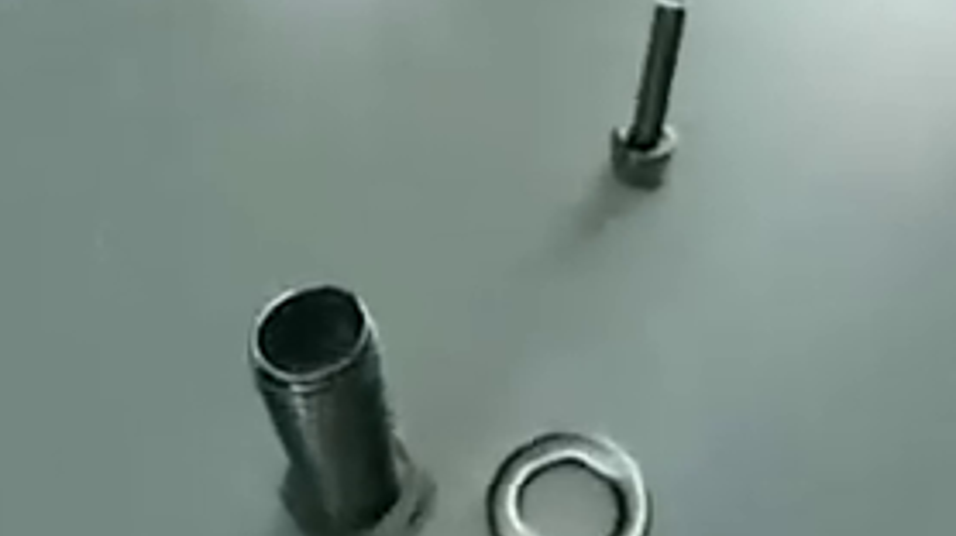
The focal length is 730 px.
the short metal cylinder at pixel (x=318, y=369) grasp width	0.018m
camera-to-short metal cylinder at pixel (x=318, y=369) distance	0.107m
